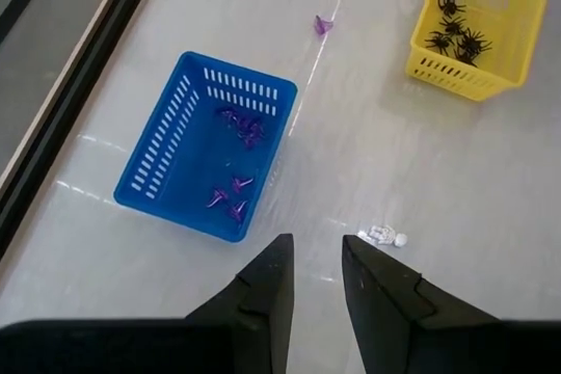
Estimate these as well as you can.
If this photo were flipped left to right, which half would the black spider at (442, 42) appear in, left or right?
Left
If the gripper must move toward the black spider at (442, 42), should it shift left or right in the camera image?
Right
